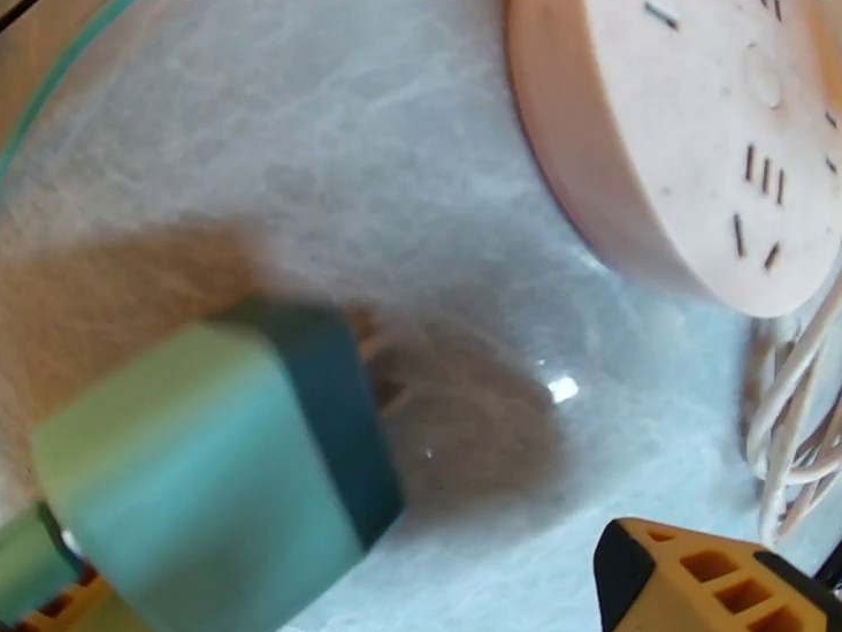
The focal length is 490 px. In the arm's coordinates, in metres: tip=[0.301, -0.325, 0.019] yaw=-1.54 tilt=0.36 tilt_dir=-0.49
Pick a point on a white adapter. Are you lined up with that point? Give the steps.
White adapter: pixel (674, 63)
Spot straight below the gripper: (390, 522)
Offset right in the picture ≈ 0.039 m
Offset up in the picture ≈ 0.091 m
Picture right, in the arm's axes = (cos(yaw), sin(yaw)) = (cos(-1.54), sin(-1.54)) = (0.031, -1.000)
Picture up, in the arm's axes = (-sin(yaw), cos(yaw)) = (1.000, 0.031)
Move = offset right × picture right + offset up × picture up = 0.039 × (0.031, -1.000) + 0.091 × (1.000, 0.031) = (0.092, -0.036) m
Goal = tip + move = (0.301, -0.325) + (0.092, -0.036) = (0.393, -0.361) m
Distance to move = √(0.092² + (-0.036)²) = 0.099 m
Lined up (within 0.02 m)? 0.099 ≥ 0.02, so no
